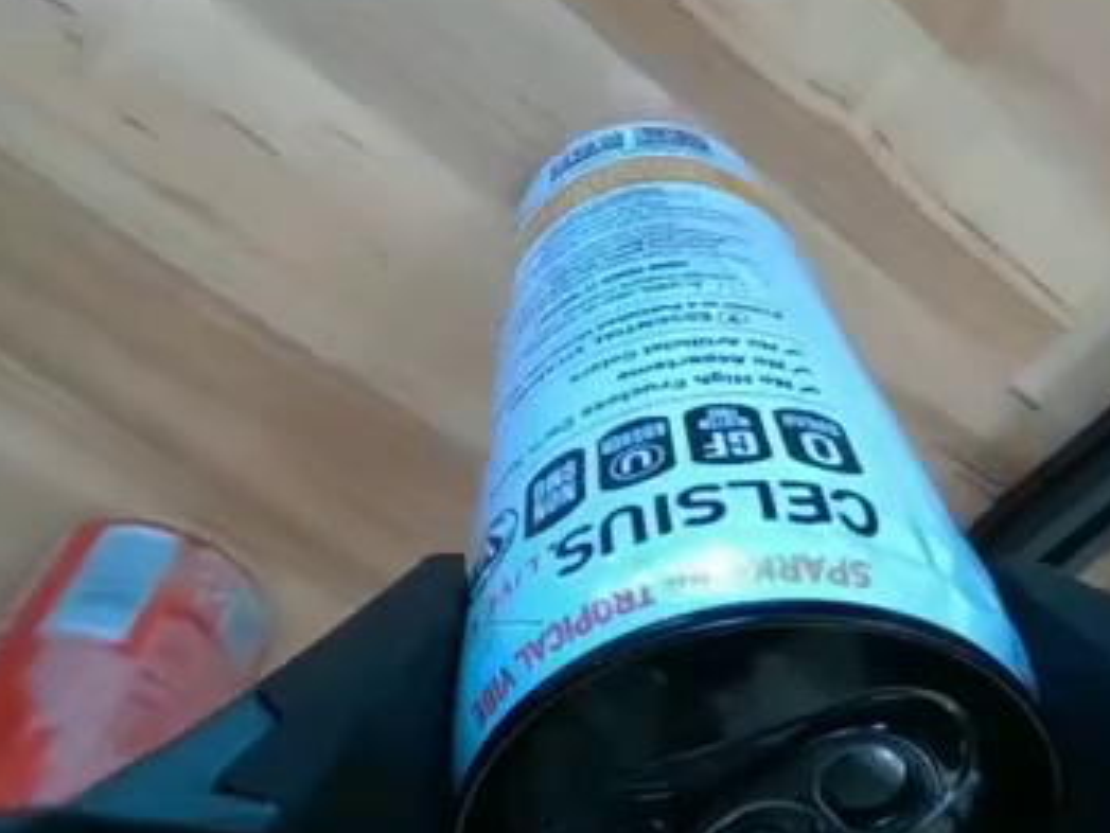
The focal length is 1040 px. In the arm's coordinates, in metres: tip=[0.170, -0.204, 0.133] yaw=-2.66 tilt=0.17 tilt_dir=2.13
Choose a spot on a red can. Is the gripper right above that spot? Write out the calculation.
Red can: pixel (122, 650)
Where the gripper would land: (760, 600)
Error right in the image ≈ -0.133 m
Error up in the image ≈ -0.092 m
Image right, in the arm's axes = (cos(yaw), sin(yaw)) = (cos(-2.66), sin(-2.66)) = (-0.886, -0.463)
Image up, in the arm's axes = (-sin(yaw), cos(yaw)) = (0.463, -0.886)
Move = error right · image right + error up · image up = -0.133 · (-0.886, -0.463) + (-0.092) · (0.463, -0.886) = (0.075, 0.143) m
Goal = tip + move = (0.170, -0.204) + (0.075, 0.143) = (0.245, -0.061) m
Length of the move = √(0.075² + 0.143²) = 0.161 m
Lined up (within 0.02 m)? 0.161 ≥ 0.02, so no
